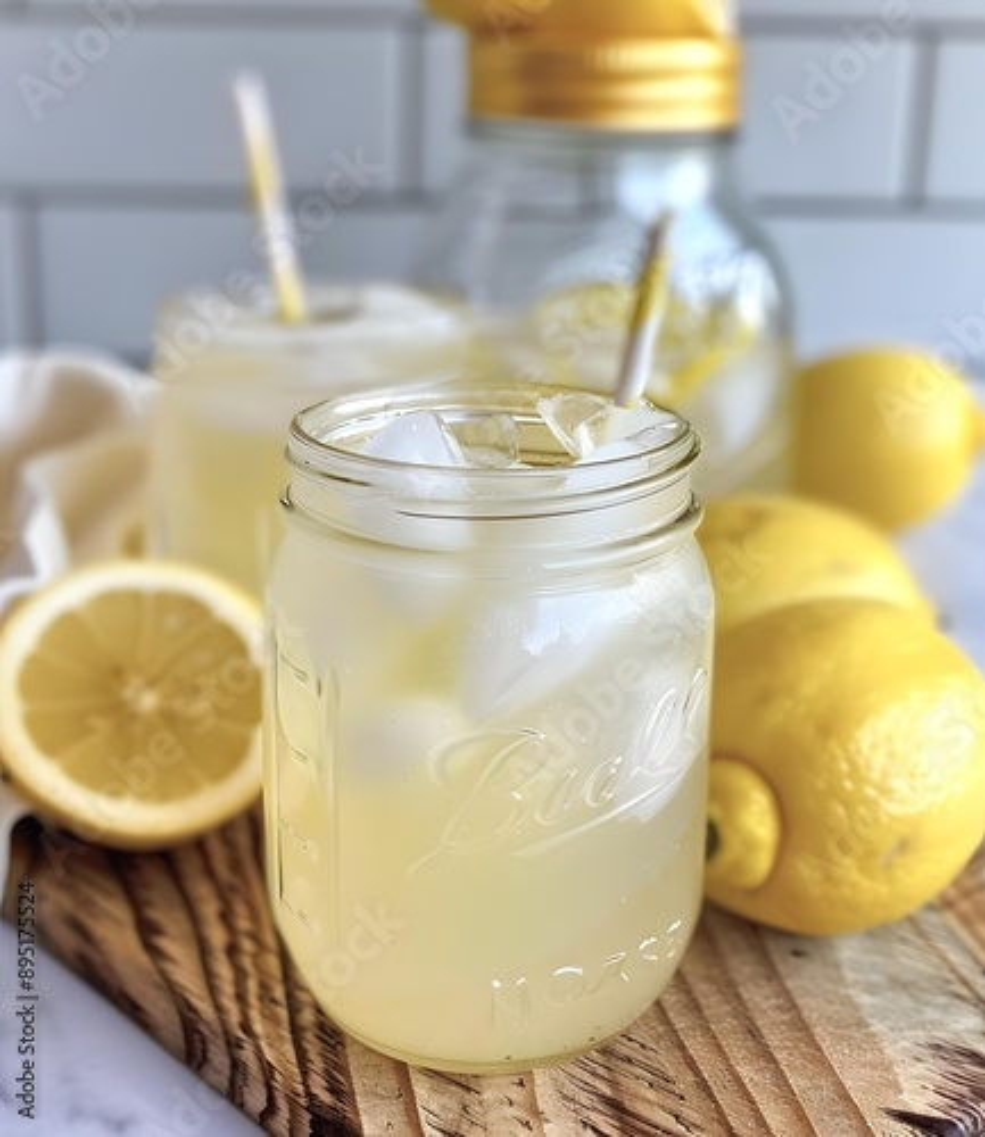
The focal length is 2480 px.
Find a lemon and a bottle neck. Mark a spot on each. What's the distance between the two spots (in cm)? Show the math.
Lemon: at (795, 558), depth ~ 57.6 cm
Bottle neck: at (608, 160), depth ~ 71.3 cm
Difference in the image plane ~ 12.1 cm
Depth difference = 71.3 - 57.6 = 13.7 cm
Total distance = sqrt(difference in the image plane**2 + depth difference**2) = sqrt(12.1**2 + 13.7**2) = 18.3 cm
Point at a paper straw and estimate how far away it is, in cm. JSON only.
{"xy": [269, 196], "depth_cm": 66.9}
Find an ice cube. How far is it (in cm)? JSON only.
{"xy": [533, 646], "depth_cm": 46.4}
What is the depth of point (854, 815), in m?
0.512
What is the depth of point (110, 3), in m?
0.856
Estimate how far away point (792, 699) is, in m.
0.522
